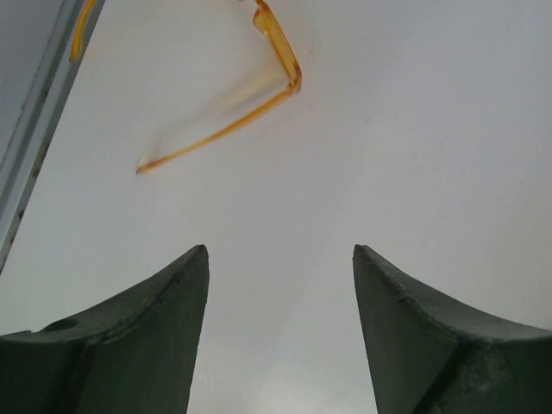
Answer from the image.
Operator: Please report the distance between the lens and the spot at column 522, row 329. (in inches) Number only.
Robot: 2.5
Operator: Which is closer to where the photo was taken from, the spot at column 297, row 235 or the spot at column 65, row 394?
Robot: spot at column 65, row 394
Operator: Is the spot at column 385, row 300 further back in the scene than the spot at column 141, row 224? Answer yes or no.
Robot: no
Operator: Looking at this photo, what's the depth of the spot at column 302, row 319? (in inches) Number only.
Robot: 11.9
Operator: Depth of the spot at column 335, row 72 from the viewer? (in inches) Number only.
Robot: 11.8
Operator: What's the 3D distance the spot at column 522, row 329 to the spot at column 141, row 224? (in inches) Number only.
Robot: 11.5
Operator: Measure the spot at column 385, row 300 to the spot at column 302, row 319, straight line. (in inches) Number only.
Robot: 8.4
